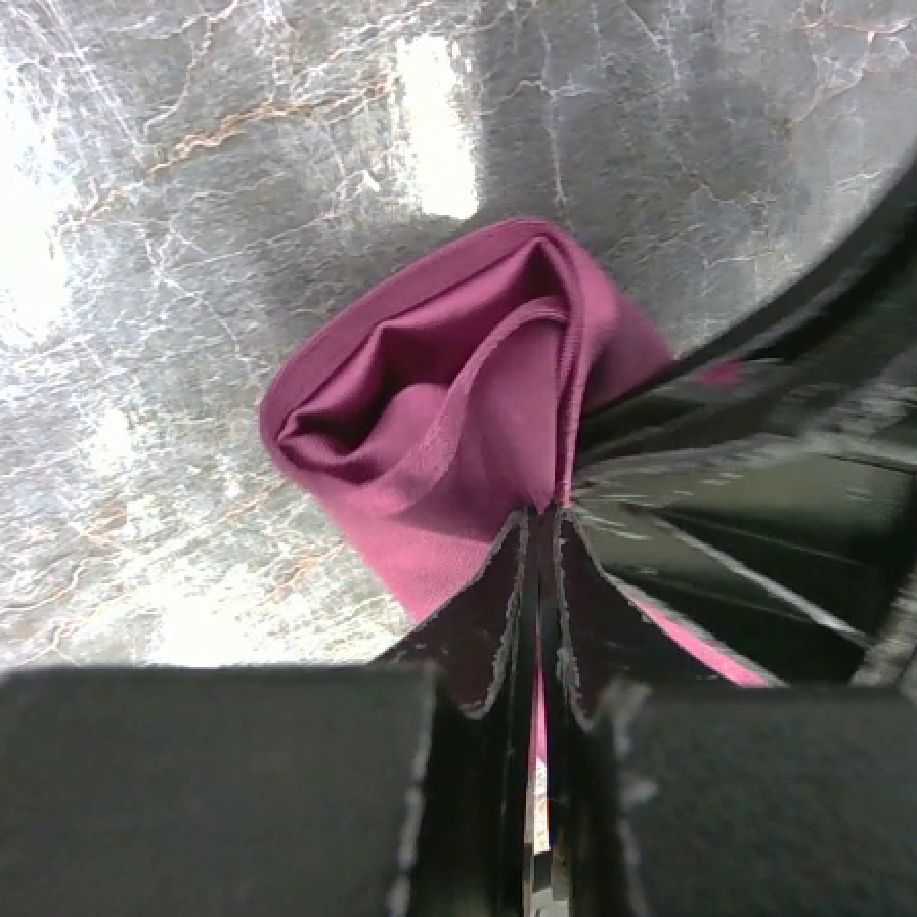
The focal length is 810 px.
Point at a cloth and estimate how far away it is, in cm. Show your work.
Location: (426, 414)
Endpoints: (331, 516), (602, 272)
Apparent span = √((602 - 331)² + (516 - 272)²) = 365 px
Physical span ≈ 7.0 cm
Depth = focal length × physical span / apparent span = 810 × 7.0 / 365 = 15.5 cm
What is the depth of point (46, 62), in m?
0.12
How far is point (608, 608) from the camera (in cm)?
9.9
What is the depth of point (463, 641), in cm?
8.8
